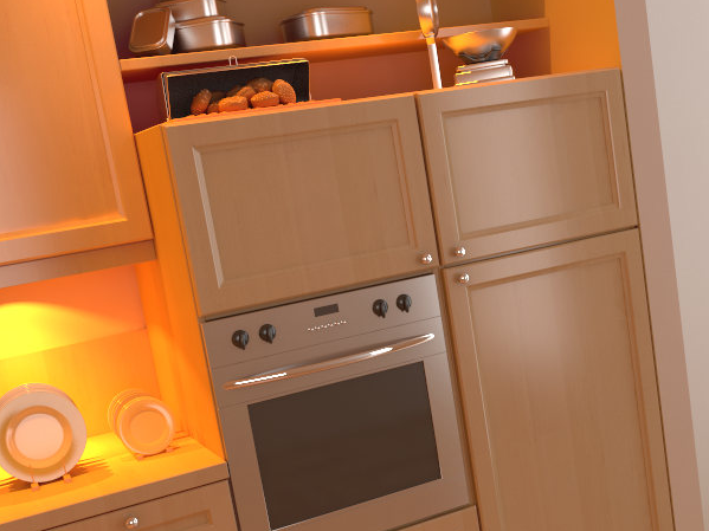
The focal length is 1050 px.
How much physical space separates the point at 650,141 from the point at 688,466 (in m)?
0.90

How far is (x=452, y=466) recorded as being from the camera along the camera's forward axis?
255 cm

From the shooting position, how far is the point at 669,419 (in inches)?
110

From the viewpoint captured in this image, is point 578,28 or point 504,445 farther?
point 578,28

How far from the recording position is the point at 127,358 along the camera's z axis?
2.83 meters

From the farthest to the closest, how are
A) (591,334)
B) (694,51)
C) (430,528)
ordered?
(694,51) → (591,334) → (430,528)

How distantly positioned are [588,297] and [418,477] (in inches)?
25.7

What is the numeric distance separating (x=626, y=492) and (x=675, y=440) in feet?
0.67

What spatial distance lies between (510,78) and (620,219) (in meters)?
0.47

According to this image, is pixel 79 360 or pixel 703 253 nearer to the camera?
pixel 79 360

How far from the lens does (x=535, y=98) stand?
8.55 feet

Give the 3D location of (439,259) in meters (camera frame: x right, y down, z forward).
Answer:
(0.21, -0.01, 2.53)

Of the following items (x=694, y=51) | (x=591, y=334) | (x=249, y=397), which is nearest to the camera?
(x=249, y=397)

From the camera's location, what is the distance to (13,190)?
2.41m

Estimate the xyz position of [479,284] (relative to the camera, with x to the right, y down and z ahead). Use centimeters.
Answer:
(31, 5, 256)

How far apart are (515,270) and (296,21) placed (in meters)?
0.87

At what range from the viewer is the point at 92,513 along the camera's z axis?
7.27 ft

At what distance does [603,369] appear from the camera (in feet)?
8.94

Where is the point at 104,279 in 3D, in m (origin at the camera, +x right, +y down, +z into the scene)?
(-0.65, 0.04, 2.81)

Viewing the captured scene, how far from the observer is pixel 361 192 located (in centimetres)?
244

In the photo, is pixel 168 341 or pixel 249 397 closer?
pixel 249 397

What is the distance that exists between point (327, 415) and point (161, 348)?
0.54 m

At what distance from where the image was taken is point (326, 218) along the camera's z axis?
2411mm
